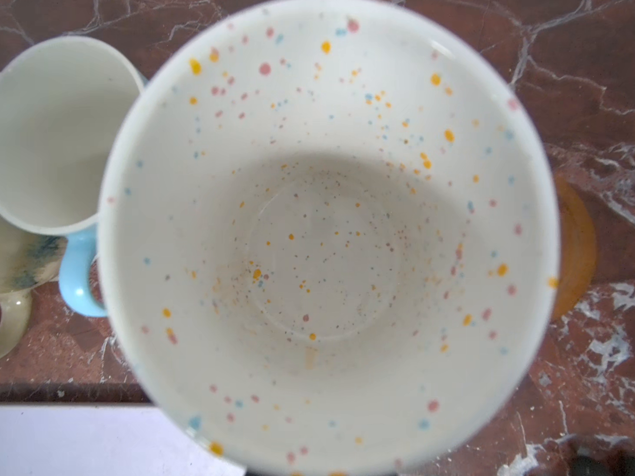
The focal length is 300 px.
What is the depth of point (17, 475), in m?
0.229
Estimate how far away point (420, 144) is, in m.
0.084
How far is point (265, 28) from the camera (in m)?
0.062
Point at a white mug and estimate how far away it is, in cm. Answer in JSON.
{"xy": [328, 235], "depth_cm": 13.5}
